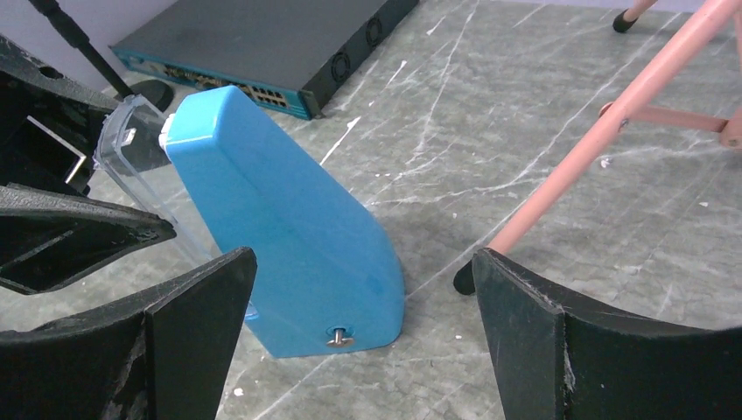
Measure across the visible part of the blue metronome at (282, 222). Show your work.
Physical size ≈ 8.5 cm
Opposite edges: (221, 251), (348, 192)
Apparent size = √((348 - 221)² + (251 - 192)²) = 140 px
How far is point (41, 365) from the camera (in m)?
0.056
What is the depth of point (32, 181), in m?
0.195
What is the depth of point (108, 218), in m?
0.165
